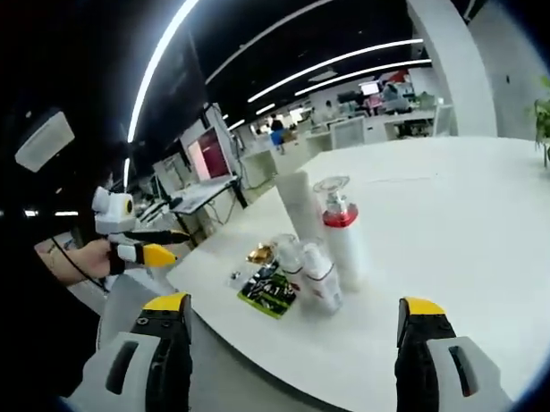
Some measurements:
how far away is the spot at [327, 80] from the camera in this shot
433.1 centimeters
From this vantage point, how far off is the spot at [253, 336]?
23.5 centimeters
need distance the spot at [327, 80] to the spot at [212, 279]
562.9 centimeters
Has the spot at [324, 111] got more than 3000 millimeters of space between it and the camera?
Yep
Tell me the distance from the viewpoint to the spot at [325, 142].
253.8 centimeters
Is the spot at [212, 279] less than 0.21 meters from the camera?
Nope
